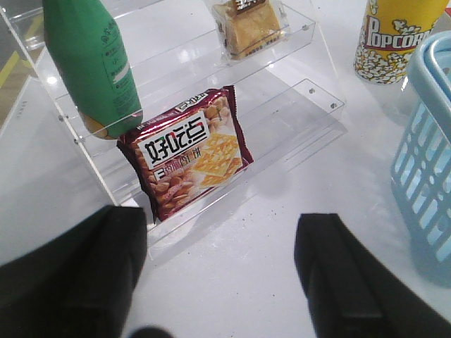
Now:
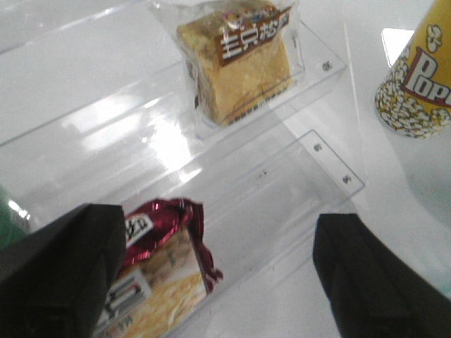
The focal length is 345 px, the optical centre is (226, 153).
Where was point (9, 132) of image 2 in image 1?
hidden
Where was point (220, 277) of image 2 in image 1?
[251, 161]
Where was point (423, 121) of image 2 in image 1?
[384, 67]
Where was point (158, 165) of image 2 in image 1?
hidden
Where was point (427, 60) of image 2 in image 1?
[373, 20]
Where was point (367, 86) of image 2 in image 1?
[348, 59]
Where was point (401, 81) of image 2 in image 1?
[363, 42]
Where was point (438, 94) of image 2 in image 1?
[386, 42]
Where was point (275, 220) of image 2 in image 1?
[286, 135]
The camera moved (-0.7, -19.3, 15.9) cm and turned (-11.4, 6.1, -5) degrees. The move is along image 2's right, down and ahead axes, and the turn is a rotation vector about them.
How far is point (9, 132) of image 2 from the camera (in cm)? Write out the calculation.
Same point in image 1: hidden, so can't triangulate
Estimated depth ≈ 37.3 cm
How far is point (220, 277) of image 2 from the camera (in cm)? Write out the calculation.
Same point in image 1: (251, 161)
Lens distortion: small
Without the rotation = (251, 161) rotated by (11.4, -6.1, 5) degrees = (216, 92)
Shift in y = 92 - 277 = -185 px
Pixels from centre = 92 - 153 = -61 px
Depth = (focal length * move down - pixels from centre * move ahead) / shift = (345 * (-19.3) - (-61) * 15.9) / (-185) = (-6658.5 - (-969.9)) / (-185) = -5688.6 / (-185) = 30.7 cm
